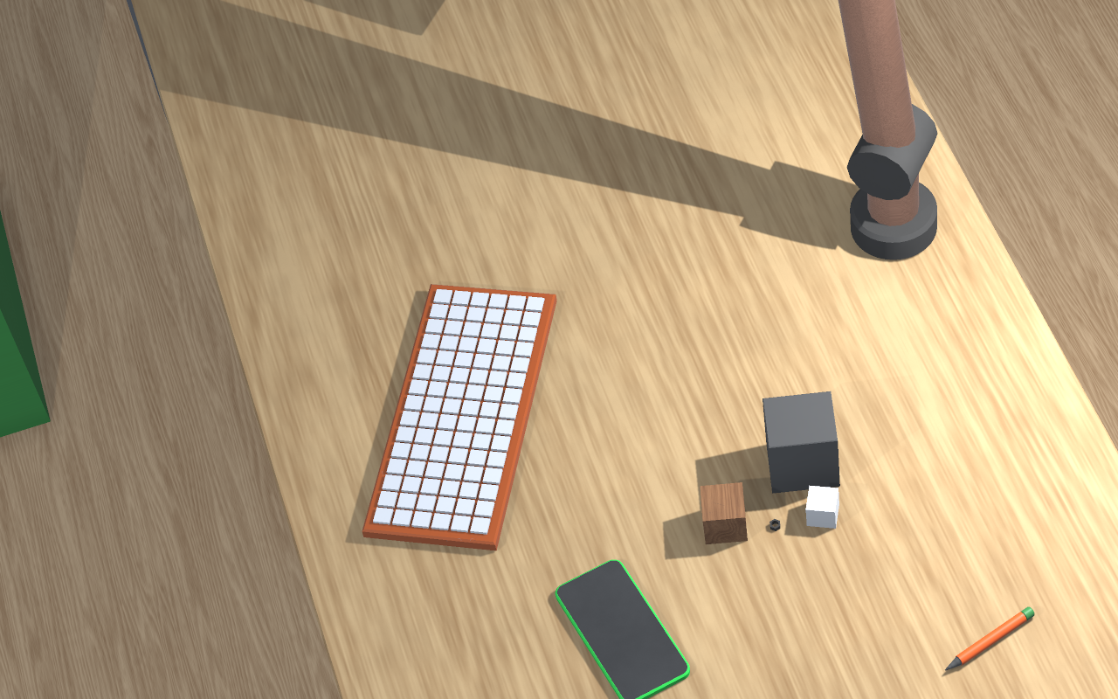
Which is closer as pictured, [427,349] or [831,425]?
[831,425]

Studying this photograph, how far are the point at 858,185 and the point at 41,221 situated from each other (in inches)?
57.44

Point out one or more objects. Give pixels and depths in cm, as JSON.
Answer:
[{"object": "keyboard", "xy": [461, 418], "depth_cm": 259.4}]

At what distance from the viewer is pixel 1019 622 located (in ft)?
7.86

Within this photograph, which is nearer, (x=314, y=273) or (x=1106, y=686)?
(x=1106, y=686)

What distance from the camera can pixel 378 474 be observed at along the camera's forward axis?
2.57 metres

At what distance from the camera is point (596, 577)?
97.45 inches

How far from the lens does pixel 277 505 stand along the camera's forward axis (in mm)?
3337

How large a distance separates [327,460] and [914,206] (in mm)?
630

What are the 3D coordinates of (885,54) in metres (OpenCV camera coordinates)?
(0.302, -0.273, 2.475)

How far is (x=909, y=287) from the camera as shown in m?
2.65

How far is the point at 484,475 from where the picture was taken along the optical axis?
254.9cm

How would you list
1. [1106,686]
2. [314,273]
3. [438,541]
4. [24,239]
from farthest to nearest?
1. [24,239]
2. [314,273]
3. [438,541]
4. [1106,686]

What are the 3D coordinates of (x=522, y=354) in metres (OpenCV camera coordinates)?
(-0.036, 0.005, 2.633)

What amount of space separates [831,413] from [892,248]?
0.25 meters

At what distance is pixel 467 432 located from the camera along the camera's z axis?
2.59 metres

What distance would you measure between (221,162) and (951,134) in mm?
1149

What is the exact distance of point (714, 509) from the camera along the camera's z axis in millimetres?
2469
